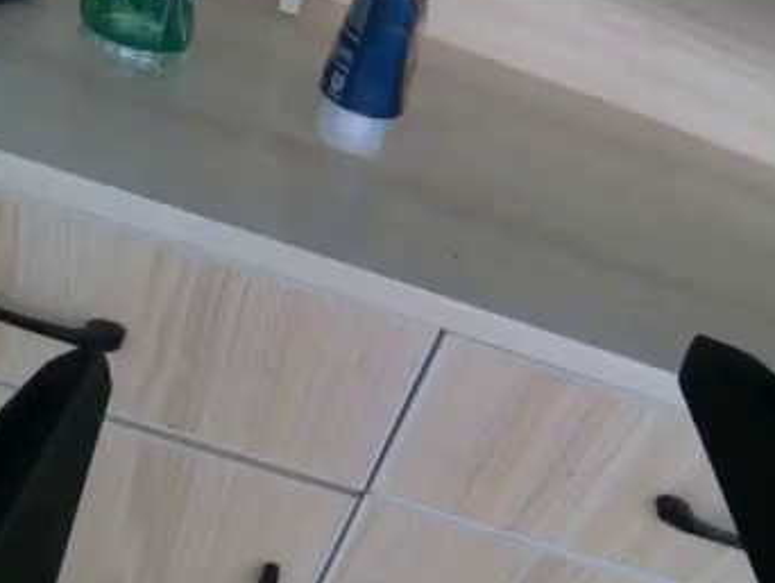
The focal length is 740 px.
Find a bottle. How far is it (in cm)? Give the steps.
Location: (134, 21)
Edges: (89, 28), (193, 28)
Span in pixels = 193 - 89 = 104 px
Real span ≈ 6.3 cm
Distance from the camera = focal length * real span / span in pixels = 740 * 6.3 / 104 = 44.8 cm
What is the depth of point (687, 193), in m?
0.632
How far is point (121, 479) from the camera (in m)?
0.499
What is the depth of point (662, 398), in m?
0.412
